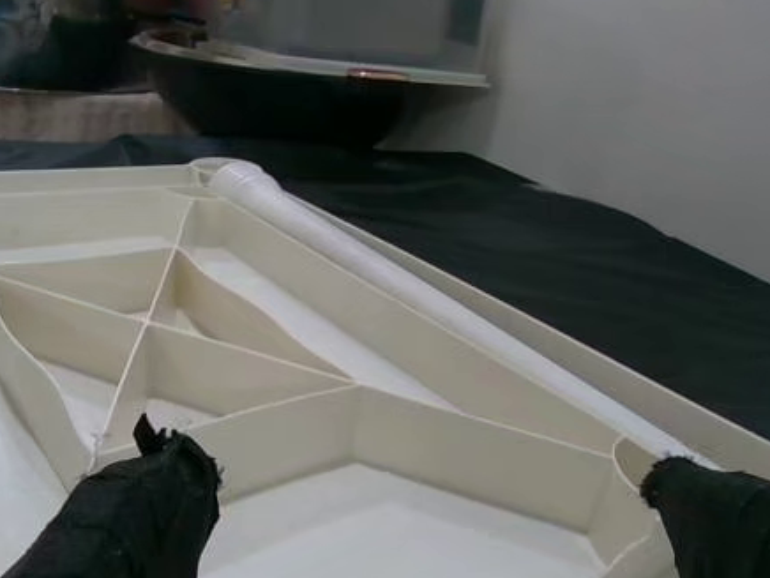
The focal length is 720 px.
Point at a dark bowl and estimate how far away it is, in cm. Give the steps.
Pixel: (188, 82)
Endpoints: (149, 72), (390, 127)
Apparent size = √((390 - 149)² + (127 - 72)²) = 247 px
True size ≈ 28.3 cm
Distance from the camera = focal length · true size / apparent size = 720 · 28.3 / 247 = 82.5 cm
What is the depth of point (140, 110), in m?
0.971
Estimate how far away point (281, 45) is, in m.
0.760
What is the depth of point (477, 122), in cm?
90.7
